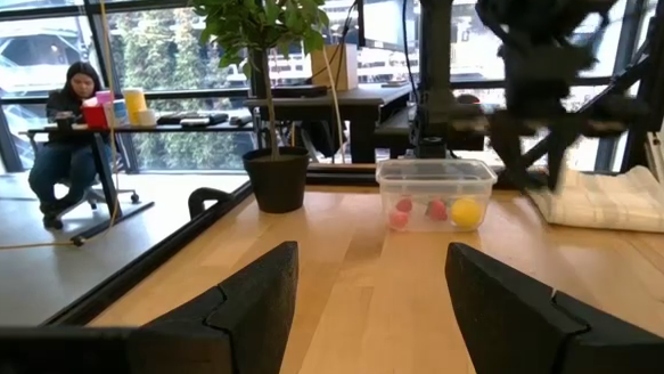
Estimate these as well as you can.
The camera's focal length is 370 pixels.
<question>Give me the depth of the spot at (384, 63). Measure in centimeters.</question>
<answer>~133.6 centimeters</answer>
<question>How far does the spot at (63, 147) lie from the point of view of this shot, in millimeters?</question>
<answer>~2212 millimeters</answer>
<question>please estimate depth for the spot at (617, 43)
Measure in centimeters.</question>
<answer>~176.1 centimeters</answer>
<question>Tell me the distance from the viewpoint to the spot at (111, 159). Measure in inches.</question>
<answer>~95.5 inches</answer>
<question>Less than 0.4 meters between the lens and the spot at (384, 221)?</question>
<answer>no</answer>
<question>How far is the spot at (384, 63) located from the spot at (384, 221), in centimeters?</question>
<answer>~90.5 centimeters</answer>
